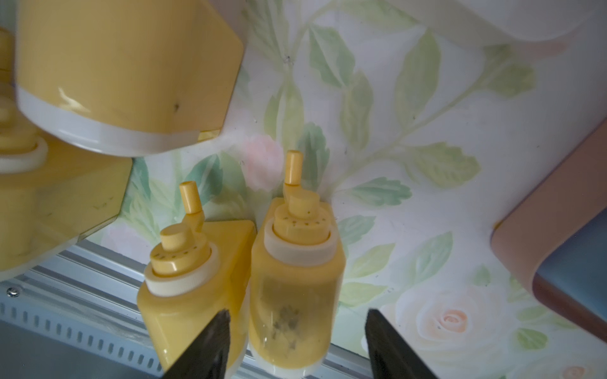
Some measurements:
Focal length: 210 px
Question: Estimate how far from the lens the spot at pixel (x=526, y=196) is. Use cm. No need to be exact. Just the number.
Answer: 16

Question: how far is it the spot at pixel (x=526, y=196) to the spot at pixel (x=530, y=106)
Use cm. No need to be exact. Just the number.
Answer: 6

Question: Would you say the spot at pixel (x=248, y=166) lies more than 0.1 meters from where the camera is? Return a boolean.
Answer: True

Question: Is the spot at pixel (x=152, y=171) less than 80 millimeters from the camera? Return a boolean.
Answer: False

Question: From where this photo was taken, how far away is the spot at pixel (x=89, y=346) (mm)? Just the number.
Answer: 228

